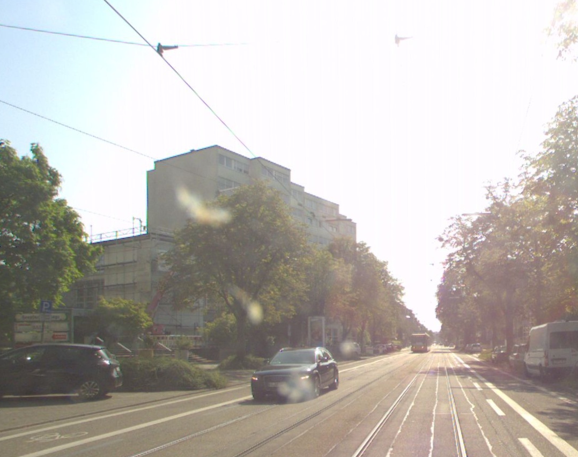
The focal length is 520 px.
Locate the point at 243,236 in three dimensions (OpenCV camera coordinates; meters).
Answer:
(-2.21, 0.53, 30.98)

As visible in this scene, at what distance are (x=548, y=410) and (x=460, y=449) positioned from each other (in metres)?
4.87

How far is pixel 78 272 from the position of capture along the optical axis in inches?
1394

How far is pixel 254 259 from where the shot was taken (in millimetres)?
29909

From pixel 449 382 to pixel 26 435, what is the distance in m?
13.6

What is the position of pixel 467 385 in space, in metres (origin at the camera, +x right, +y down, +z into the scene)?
(6.20, 5.34, 17.02)

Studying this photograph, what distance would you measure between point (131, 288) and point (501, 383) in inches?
1714

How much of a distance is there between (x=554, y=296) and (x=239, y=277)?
17.9m

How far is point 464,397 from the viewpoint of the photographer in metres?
13.1

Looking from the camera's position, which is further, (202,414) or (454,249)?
(454,249)

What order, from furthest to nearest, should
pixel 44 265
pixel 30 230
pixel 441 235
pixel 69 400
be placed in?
pixel 441 235 → pixel 30 230 → pixel 44 265 → pixel 69 400

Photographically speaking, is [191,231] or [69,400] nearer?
[69,400]

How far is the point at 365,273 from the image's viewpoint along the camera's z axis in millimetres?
60530

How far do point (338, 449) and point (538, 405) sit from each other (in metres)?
6.77

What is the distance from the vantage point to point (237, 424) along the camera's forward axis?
10063mm

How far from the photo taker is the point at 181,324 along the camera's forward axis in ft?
181

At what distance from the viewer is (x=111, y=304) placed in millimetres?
46221

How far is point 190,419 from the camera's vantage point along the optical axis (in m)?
11.2

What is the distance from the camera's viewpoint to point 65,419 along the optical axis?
1236cm

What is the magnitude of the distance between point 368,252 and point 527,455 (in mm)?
57461

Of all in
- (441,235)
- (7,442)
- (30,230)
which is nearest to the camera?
(7,442)

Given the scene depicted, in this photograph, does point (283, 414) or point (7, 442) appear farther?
point (283, 414)

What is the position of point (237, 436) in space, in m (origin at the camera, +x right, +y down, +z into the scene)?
(-0.84, 3.36, 8.66)
